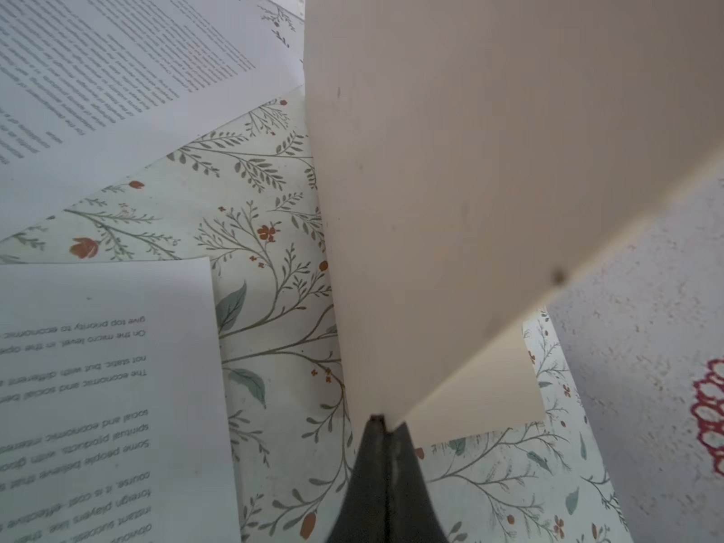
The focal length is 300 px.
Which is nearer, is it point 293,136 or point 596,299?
point 293,136

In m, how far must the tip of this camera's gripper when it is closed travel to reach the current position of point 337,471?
0.115

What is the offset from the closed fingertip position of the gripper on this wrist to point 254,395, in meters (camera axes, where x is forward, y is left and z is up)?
(0.088, 0.068, -0.019)

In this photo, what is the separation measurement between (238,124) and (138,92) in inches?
2.54

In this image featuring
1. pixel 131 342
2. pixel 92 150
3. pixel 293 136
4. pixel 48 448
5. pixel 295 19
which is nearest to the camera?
pixel 48 448

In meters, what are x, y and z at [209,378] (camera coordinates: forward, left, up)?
(0.174, 0.082, -0.054)

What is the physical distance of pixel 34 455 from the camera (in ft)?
0.451

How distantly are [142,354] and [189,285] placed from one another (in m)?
0.040

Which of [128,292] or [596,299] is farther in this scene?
[596,299]

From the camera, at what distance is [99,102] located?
0.688 ft

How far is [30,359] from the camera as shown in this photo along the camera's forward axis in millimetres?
148

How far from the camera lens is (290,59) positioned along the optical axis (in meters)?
0.329

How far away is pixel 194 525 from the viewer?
15.0 cm

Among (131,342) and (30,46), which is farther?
(30,46)

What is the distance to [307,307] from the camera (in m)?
0.221

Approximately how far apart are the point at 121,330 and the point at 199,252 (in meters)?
0.057

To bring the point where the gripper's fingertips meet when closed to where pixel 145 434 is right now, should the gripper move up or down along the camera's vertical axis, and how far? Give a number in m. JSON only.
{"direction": "down", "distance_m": 0.024}

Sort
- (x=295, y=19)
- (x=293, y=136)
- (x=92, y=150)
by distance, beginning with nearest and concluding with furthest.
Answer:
(x=92, y=150), (x=293, y=136), (x=295, y=19)

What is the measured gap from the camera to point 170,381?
167 millimetres

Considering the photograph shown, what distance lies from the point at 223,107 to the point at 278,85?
71 mm

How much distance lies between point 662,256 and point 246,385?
459mm

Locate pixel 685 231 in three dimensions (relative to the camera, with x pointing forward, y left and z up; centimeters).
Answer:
(31.8, -37.4, 4.4)

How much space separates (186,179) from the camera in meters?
0.217

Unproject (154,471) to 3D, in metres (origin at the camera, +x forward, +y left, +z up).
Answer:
(0.151, 0.095, -0.086)

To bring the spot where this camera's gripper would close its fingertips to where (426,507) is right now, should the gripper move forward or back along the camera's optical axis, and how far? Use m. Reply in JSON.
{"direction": "back", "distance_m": 0.033}

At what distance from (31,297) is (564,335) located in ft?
1.735

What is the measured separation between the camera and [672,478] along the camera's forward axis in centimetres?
31.2
